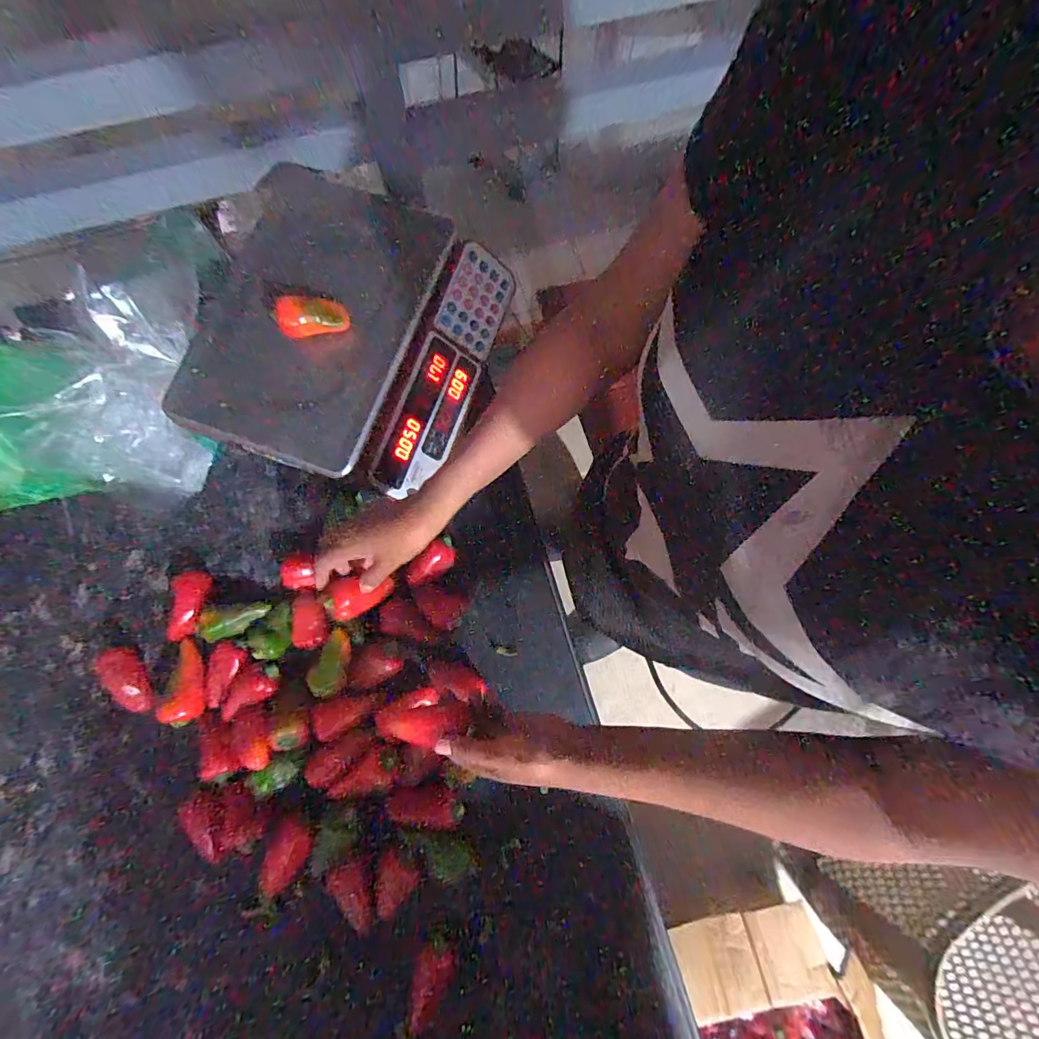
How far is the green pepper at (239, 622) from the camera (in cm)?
55.5
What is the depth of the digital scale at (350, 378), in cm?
55.6
